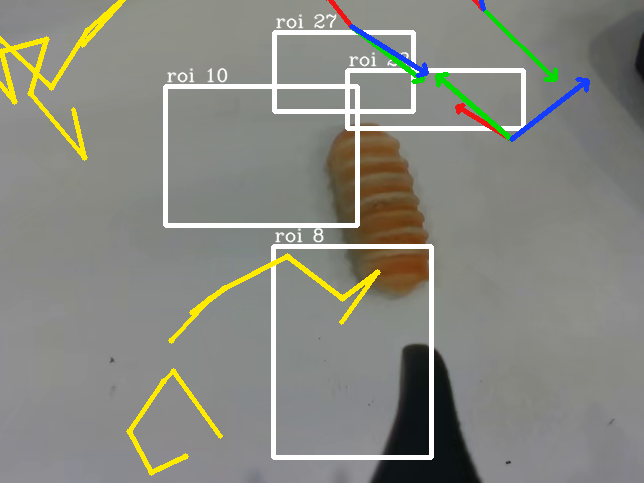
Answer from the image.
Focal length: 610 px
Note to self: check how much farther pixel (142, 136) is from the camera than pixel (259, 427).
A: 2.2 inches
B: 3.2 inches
B
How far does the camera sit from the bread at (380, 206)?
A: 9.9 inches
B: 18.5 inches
B
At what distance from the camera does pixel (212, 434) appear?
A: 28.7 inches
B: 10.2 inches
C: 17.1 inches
C
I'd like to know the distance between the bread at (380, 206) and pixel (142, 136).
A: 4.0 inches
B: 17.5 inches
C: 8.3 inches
C
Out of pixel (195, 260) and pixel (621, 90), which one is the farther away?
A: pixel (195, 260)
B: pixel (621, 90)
B
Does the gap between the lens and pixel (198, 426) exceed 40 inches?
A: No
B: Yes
A
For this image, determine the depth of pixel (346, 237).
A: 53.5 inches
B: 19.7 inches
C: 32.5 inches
B
